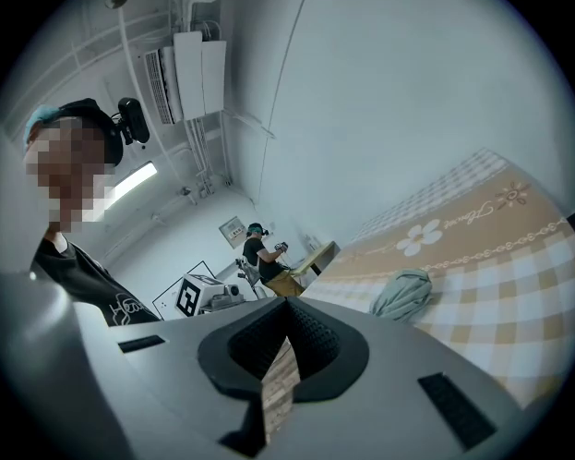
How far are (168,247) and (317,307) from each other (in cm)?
327.6

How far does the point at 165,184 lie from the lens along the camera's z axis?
2050mm

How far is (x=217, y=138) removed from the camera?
2034mm

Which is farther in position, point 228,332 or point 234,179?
point 234,179

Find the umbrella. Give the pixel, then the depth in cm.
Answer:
(406, 294), 19.9 cm

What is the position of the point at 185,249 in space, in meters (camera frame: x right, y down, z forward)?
(-2.001, 0.396, 2.390)

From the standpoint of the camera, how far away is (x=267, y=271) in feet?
4.947

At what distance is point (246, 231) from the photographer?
286.7cm

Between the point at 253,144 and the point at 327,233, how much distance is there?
1557 millimetres

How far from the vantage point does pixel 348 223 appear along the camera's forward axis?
1.337 metres

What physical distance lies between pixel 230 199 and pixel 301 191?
6.617 feet

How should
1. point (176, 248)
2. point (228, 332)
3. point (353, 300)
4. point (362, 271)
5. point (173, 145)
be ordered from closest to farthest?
point (228, 332) < point (353, 300) < point (362, 271) < point (173, 145) < point (176, 248)

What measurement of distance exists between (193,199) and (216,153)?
105.1 cm

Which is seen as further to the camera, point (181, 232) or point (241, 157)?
point (181, 232)

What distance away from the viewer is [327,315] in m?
0.074

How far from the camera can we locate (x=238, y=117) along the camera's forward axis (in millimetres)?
1459

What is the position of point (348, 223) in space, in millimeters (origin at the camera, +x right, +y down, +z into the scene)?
(609, -69, 1329)

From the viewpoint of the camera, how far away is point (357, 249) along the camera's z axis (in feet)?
2.444
